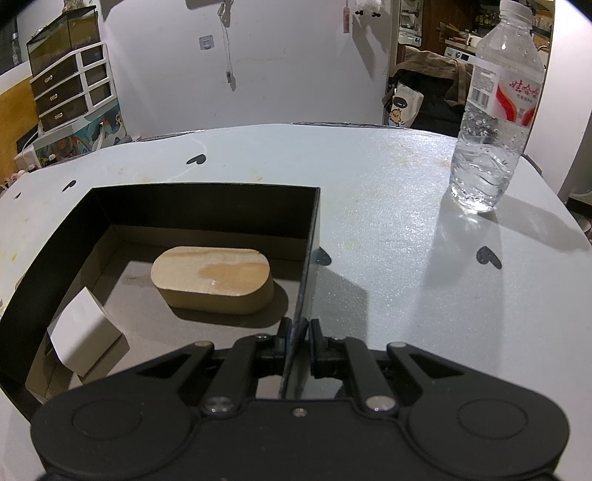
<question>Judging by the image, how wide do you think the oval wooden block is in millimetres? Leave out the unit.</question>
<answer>43</answer>
